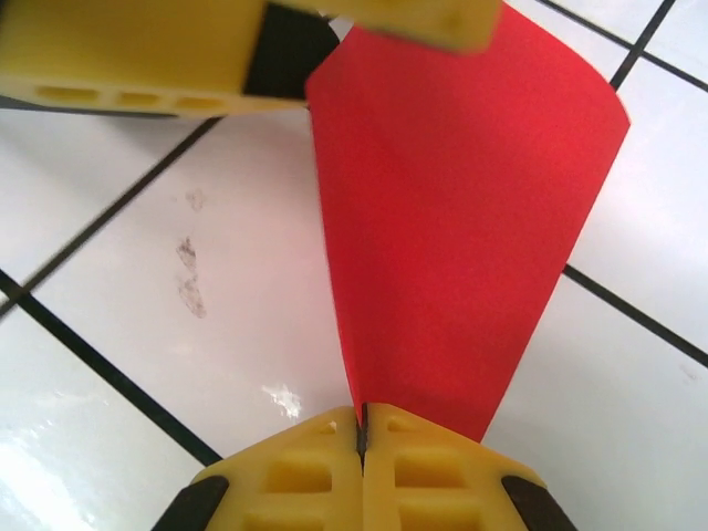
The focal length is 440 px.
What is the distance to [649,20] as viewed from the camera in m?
0.172

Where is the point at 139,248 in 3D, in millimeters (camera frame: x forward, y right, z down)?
(124, -61, -6)

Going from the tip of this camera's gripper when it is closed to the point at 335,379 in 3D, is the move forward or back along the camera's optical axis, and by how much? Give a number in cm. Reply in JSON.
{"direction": "forward", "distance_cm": 2.2}

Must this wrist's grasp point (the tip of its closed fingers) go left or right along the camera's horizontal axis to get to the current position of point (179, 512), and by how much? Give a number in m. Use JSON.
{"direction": "left", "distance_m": 0.024}

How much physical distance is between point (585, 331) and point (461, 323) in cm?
3.7

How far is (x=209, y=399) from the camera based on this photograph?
0.111 m

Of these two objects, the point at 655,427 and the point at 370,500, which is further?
the point at 655,427

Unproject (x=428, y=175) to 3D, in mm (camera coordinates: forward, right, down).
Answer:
(133, 23, -29)

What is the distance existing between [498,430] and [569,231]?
6.4cm

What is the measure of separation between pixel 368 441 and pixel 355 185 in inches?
3.09

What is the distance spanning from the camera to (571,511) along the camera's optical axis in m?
0.107

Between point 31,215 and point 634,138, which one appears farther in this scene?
point 634,138

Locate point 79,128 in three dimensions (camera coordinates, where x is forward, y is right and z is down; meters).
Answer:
(0.136, -0.087, -0.045)

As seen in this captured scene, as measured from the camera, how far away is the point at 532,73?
150mm

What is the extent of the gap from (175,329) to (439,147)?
0.094 meters

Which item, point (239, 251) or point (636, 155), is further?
point (636, 155)

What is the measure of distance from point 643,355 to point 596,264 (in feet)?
0.094

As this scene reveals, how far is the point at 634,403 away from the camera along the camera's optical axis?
0.386 ft

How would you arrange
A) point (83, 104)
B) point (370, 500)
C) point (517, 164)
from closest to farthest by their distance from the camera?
1. point (370, 500)
2. point (83, 104)
3. point (517, 164)

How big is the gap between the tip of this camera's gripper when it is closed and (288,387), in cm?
2.8

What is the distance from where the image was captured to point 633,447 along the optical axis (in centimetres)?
11.3

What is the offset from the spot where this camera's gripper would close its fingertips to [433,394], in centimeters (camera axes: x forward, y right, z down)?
(2.1, 1.9, -0.2)

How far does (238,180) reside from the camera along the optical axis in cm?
13.4

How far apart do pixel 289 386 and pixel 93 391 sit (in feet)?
0.161

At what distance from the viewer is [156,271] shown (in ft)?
0.399

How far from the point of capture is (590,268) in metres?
0.131

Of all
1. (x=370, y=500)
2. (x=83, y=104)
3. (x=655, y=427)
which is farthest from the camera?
(x=655, y=427)
